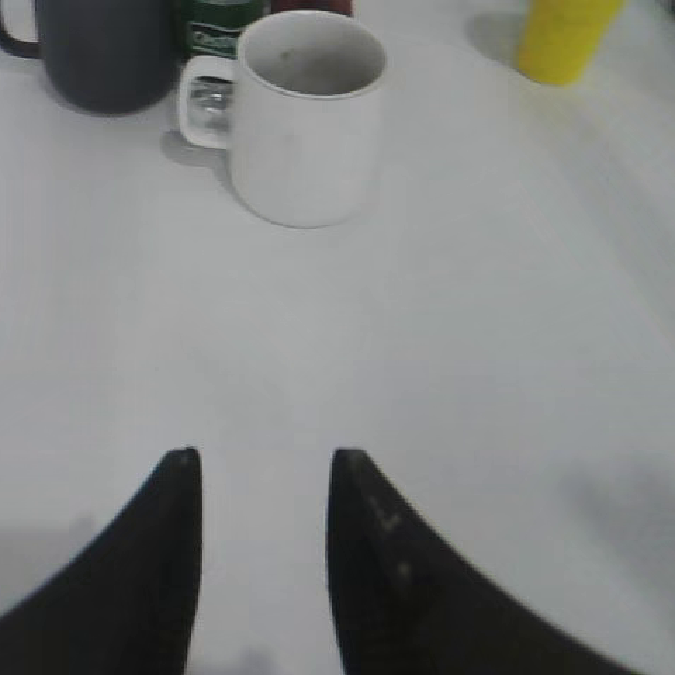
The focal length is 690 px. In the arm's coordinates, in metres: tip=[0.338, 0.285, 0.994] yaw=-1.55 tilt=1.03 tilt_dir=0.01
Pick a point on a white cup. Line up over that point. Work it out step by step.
White cup: pixel (307, 73)
Going straight down, the gripper lands: below the image
Gap right in the image ~ 0.032 m
Gap up in the image ~ 0.315 m
Image right, in the arm's axes = (cos(yaw), sin(yaw)) = (cos(-1.55), sin(-1.55)) = (0.021, -1.000)
Image up, in the arm's axes = (-sin(yaw), cos(yaw)) = (1.000, 0.021)
Move = gap right * image right + gap up * image up = 0.032 * (0.021, -1.000) + 0.315 * (1.000, 0.021) = (0.316, -0.025) m
Goal = tip + move = (0.338, 0.285) + (0.316, -0.025) = (0.654, 0.260) m
Length of the move = sqrt(0.316**2 + (-0.025)**2) = 0.317 m
Lined up before moving (within 0.02 m)? 0.317 >= 0.02, so no
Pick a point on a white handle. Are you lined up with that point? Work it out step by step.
White handle: pixel (203, 66)
Going straight down, the gripper lands: below the image
Gap right in the image ~ -0.028 m
Gap up in the image ~ 0.286 m
Image right, in the arm's axes = (cos(yaw), sin(yaw)) = (cos(-1.55), sin(-1.55)) = (0.021, -1.000)
Image up, in the arm's axes = (-sin(yaw), cos(yaw)) = (1.000, 0.021)
Move = gap right * image right + gap up * image up = -0.028 * (0.021, -1.000) + 0.286 * (1.000, 0.021) = (0.285, 0.034) m
Goal = tip + move = (0.338, 0.285) + (0.285, 0.034) = (0.623, 0.319) m
Length of the move = sqrt(0.285**2 + 0.034**2) = 0.287 m
Lined up (within 0.02 m)? 0.287 >= 0.02, so no
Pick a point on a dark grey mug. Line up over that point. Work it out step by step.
Dark grey mug: pixel (106, 52)
Going straight down, the gripper lands: below the image
Gap right in the image ~ -0.090 m
Gap up in the image ~ 0.333 m
Image right, in the arm's axes = (cos(yaw), sin(yaw)) = (cos(-1.55), sin(-1.55)) = (0.021, -1.000)
Image up, in the arm's axes = (-sin(yaw), cos(yaw)) = (1.000, 0.021)
Move = gap right * image right + gap up * image up = -0.090 * (0.021, -1.000) + 0.333 * (1.000, 0.021) = (0.331, 0.097) m
Goal = tip + move = (0.338, 0.285) + (0.331, 0.097) = (0.669, 0.382) m
Length of the move = sqrt(0.331**2 + 0.097**2) = 0.345 m
Lined up before moving (within 0.02 m)? 0.345 >= 0.02, so no
